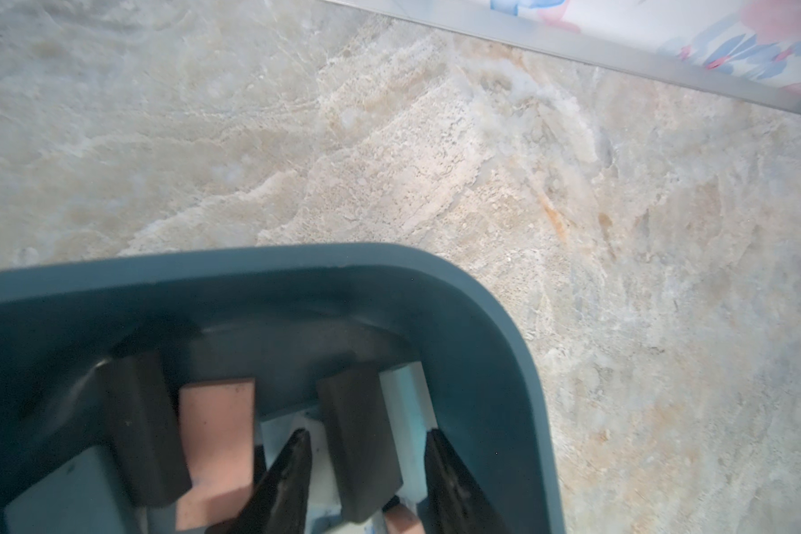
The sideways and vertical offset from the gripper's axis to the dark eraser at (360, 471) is 3 millimetres left and 22 millimetres down.
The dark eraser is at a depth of 108 millimetres.
